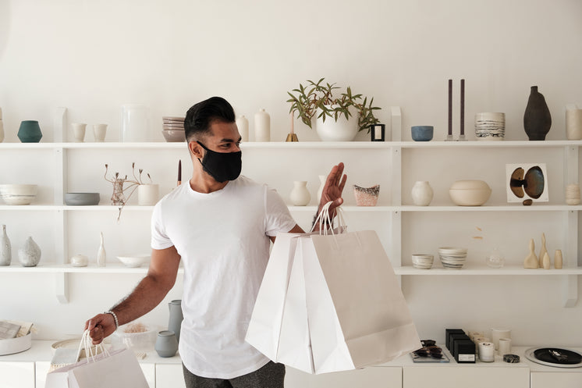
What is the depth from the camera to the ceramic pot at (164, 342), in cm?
268.0
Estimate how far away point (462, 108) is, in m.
2.729
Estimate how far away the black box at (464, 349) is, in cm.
256.2
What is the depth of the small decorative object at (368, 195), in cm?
271.7
